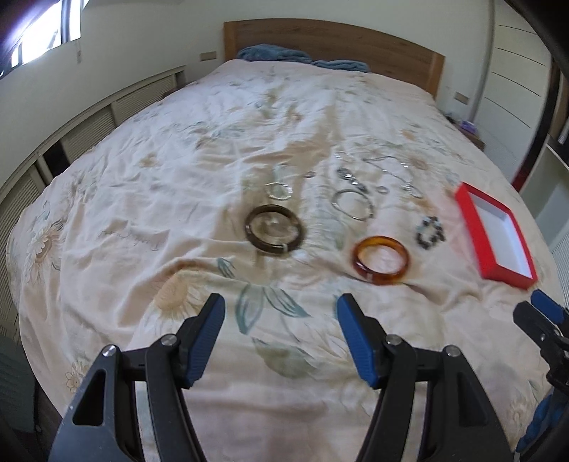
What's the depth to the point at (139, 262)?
23.4 cm, roughly.
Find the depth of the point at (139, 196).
Depth: 30.7 cm.
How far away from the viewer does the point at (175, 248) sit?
Estimated at 23.6 cm.
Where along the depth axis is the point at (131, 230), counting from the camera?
Depth: 26.1 cm.
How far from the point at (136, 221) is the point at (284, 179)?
They're about 24.1 cm apart.
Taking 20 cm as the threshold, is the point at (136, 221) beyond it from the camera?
yes
